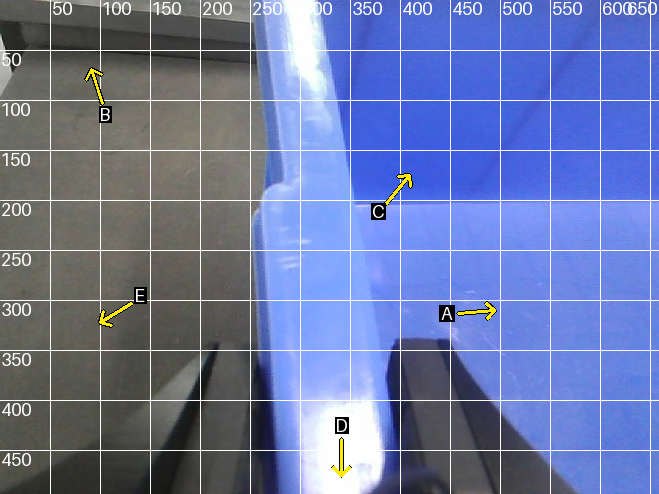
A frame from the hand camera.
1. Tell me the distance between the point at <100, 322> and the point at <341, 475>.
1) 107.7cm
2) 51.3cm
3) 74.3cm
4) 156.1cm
2
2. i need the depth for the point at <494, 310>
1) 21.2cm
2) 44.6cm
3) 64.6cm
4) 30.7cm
4
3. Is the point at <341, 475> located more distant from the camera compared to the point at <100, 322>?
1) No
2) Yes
1
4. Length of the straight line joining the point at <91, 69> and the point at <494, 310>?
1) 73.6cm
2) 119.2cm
1
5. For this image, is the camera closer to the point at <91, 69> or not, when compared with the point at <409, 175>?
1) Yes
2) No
2
